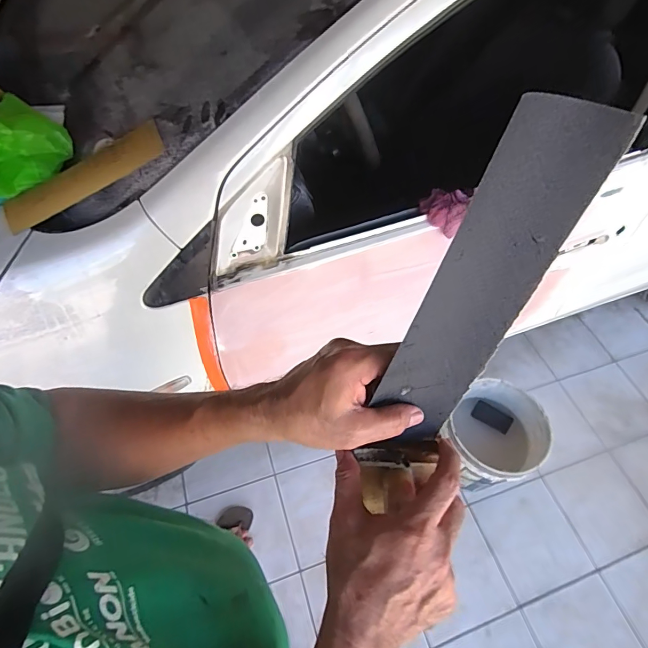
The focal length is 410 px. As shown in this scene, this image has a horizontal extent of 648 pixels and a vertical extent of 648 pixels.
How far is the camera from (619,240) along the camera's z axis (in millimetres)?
1043

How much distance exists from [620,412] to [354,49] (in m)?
1.736

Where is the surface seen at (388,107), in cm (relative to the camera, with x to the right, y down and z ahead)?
(23.2, -78.2, 145.9)

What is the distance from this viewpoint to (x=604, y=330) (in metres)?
1.910

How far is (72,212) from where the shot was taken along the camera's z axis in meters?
0.698

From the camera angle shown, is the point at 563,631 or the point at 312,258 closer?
the point at 312,258

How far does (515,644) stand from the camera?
47.80 inches

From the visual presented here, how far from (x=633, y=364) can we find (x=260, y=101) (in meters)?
1.980

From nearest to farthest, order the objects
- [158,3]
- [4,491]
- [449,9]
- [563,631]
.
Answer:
[4,491]
[449,9]
[158,3]
[563,631]

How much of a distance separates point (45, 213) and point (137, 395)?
0.459 metres

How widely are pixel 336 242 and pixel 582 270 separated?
73.6cm

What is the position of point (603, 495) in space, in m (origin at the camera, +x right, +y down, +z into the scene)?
(0.999, 0.611, 1.477)

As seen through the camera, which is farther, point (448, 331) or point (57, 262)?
point (57, 262)

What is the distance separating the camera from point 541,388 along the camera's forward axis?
1.683 metres

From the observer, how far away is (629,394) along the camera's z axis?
5.585 feet

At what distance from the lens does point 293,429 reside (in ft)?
1.061

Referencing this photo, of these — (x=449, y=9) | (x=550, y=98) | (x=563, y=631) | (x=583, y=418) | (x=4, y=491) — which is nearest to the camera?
(x=550, y=98)

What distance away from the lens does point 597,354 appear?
1779 mm

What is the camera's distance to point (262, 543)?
133.5 centimetres

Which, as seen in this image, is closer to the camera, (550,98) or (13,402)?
(550,98)

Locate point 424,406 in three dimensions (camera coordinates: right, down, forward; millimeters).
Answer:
(83, 67, 338)

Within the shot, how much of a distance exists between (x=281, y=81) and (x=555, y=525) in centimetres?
154.9

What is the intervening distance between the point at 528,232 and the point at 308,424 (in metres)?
0.201
